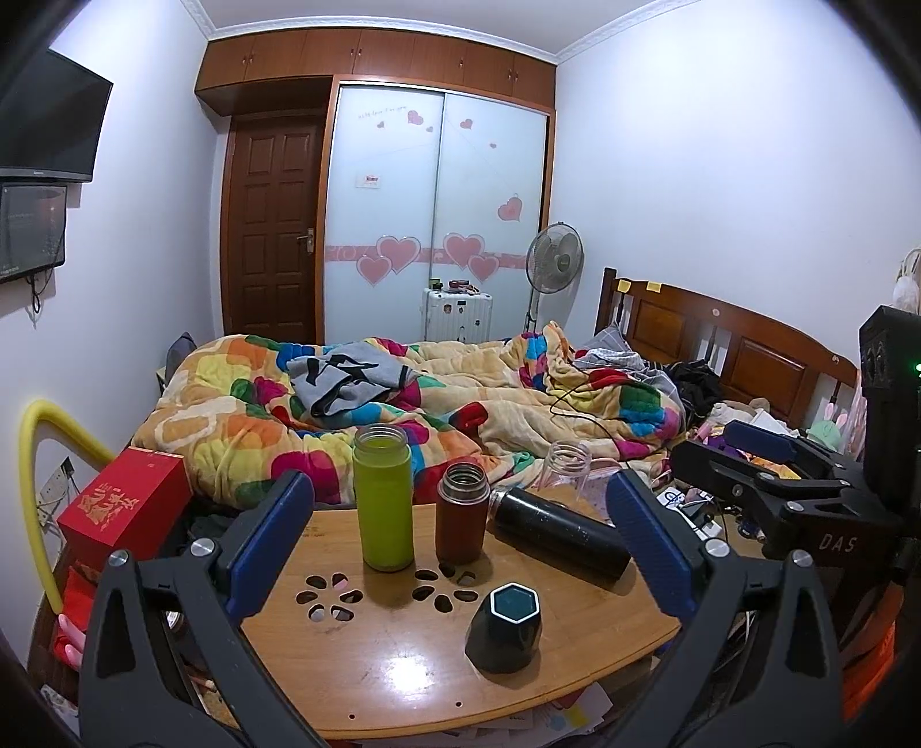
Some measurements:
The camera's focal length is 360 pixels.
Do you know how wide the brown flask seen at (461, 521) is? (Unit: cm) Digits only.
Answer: 5.5
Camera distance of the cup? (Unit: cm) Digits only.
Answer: 23.3
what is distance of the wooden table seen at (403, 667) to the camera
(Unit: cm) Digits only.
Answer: 24.7
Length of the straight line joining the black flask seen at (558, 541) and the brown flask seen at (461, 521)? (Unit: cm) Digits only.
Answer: 12.8
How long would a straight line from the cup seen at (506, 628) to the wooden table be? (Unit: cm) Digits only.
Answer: 11.8
